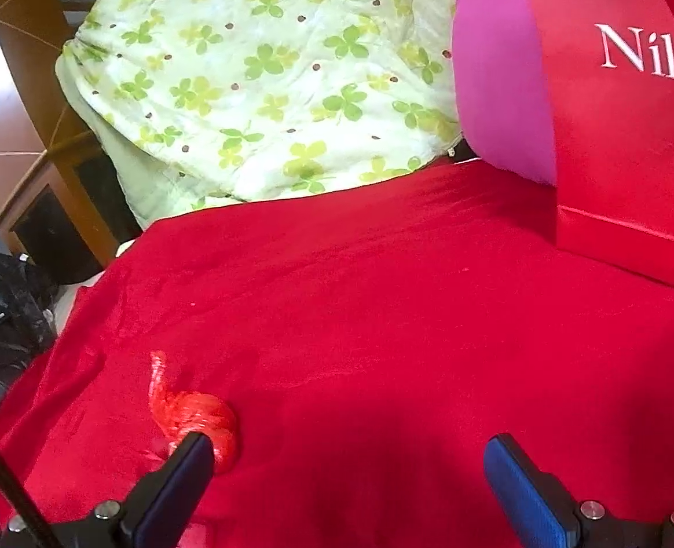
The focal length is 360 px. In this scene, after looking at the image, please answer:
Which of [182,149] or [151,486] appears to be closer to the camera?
[151,486]

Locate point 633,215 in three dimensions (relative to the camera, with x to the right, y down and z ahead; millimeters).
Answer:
(223, -56, 199)

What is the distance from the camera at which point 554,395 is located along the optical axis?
0.574 ft

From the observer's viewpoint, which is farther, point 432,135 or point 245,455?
point 432,135

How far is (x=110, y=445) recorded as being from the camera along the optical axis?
0.303m

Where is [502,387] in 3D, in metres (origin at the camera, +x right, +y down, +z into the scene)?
(0.104, 0.068, 0.196)

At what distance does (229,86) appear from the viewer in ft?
2.541

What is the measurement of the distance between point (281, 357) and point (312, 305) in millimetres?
67

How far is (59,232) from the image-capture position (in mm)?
809

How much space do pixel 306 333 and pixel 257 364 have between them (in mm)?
54

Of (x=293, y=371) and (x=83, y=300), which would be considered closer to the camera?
(x=293, y=371)

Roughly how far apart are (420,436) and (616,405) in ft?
0.412

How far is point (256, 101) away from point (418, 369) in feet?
2.551

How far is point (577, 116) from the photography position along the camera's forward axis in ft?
0.665

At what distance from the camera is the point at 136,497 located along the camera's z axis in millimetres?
67

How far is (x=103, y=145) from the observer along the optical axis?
85.0cm

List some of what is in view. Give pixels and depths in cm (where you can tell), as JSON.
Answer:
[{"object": "magenta pillow", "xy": [496, 87], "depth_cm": 37.1}, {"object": "red paper bag", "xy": [658, 127]}, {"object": "red plastic wrapper", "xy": [196, 417], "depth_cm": 22.8}]

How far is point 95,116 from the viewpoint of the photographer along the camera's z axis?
795 millimetres
